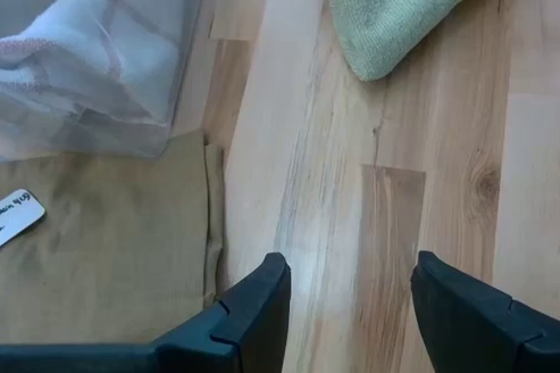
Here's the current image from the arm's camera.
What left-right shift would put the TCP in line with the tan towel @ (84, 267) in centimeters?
14.9 cm to the left
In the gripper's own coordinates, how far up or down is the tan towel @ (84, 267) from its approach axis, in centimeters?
5.3 cm down
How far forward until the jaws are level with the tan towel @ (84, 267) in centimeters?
about 9.7 cm
